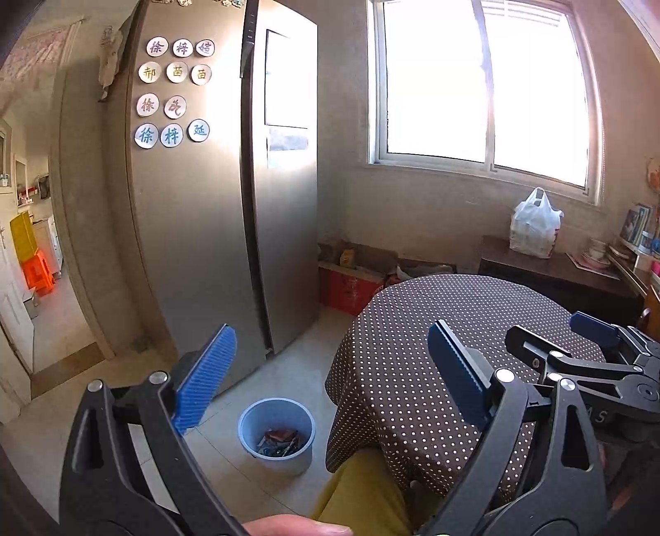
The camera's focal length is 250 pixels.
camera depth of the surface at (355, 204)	165.2 centimetres
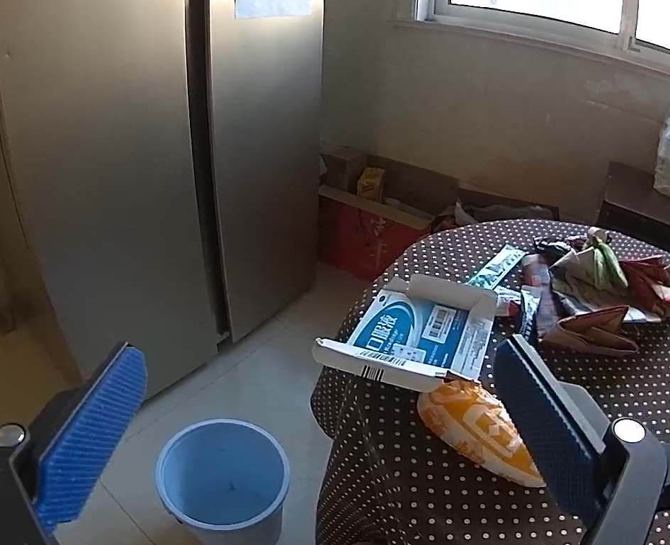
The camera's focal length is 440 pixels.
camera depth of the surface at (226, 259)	115.9 centimetres
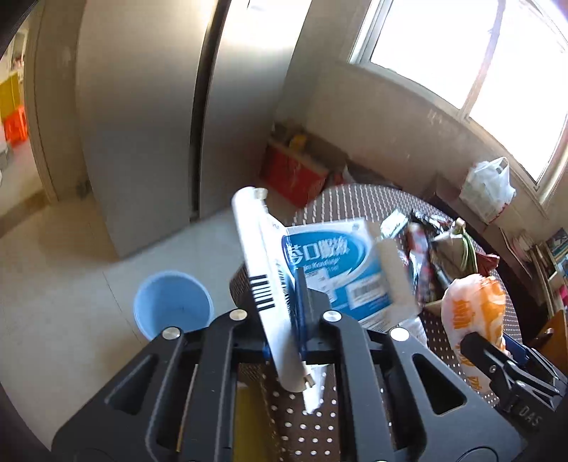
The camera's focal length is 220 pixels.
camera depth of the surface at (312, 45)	107.4 centimetres
